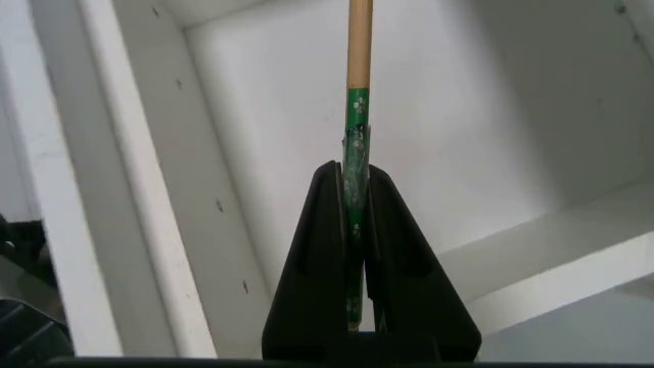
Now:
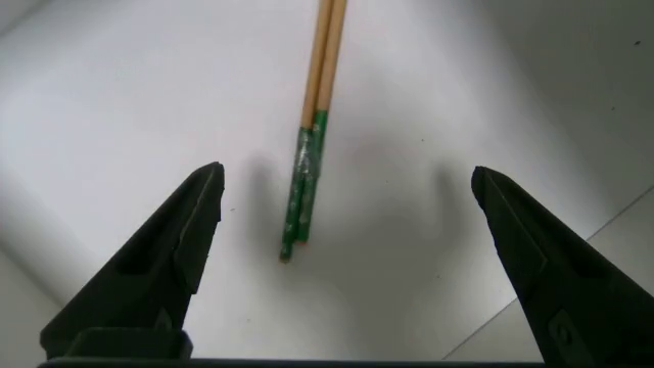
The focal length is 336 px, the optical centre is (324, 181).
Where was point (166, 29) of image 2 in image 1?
[325, 23]
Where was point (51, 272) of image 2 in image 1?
[219, 121]
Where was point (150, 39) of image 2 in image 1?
[316, 25]
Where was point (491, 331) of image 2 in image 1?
[460, 253]
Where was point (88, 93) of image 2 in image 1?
[276, 41]
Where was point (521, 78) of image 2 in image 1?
[518, 102]
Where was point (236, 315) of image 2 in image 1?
[303, 181]
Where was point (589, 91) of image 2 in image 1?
[562, 123]
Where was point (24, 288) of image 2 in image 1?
[207, 120]
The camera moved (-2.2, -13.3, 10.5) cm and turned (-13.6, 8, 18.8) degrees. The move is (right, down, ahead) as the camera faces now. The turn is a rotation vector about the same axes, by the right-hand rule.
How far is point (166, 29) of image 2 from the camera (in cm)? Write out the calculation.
In image 1: (325, 23)
Lens distortion: small
Without the rotation = (325, 23) rotated by (13.6, -8, -18.8) degrees = (199, -74)
Shift in y = -74 - 29 = -103 px
Pixels from centre = -74 - 181 = -255 px
Depth = (focal length × move down - pixels from centre × move ahead) / shift = (336 × (-13.3) - (-255) × 10.5) / (-103) = (-4468.8 - (-2677.5)) / (-103) = -1791.3 / (-103) = 17.4 cm
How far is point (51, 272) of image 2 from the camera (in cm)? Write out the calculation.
In image 1: (219, 121)
Lens distortion: small
Without the rotation = (219, 121) rotated by (13.6, -8, -18.8) degrees = (127, 80)
Shift in y = 80 - 272 = -192 px
Pixels from centre = 80 - 181 = -101 px
Depth = (focal length × move down - pixels from centre × move ahead) / shift = (336 × (-13.3) - (-101) × 10.5) / (-192) = (-4468.8 - (-1060.5)) / (-192) = -3408.3 / (-192) = 17.8 cm
